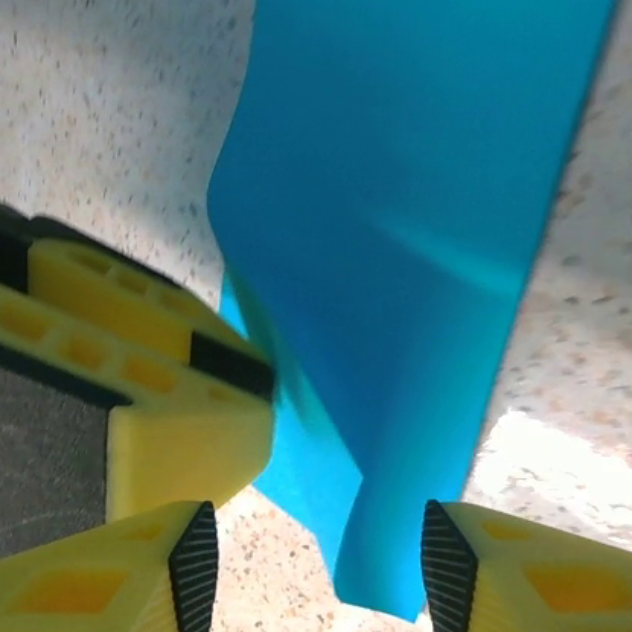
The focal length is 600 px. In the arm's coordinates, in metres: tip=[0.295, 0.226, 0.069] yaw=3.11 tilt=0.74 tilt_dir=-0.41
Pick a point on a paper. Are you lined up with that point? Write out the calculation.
Paper: at (430, 136)
Where the gripper would land, going straight down: (491, 412)
Error right in the picture ≈ -0.017 m
Error up in the picture ≈ 0.063 m
Picture right, in the arm's axes = (cos(yaw), sin(yaw)) = (cos(3.11), sin(3.11)) = (-1.000, 0.032)
Picture up, in the arm's axes = (-sin(yaw), cos(yaw)) = (-0.032, -1.000)
Move = error right · picture right + error up · picture up = -0.017 · (-1.000, 0.032) + 0.063 · (-0.032, -1.000) = (0.015, -0.064) m
Target = tip + move = (0.295, 0.226) + (0.015, -0.064) = (0.310, 0.162) m
Length of the move = √(0.015² + (-0.064)²) = 0.066 m
Lined up (within 0.02 m)? 0.066 ≥ 0.02, so no
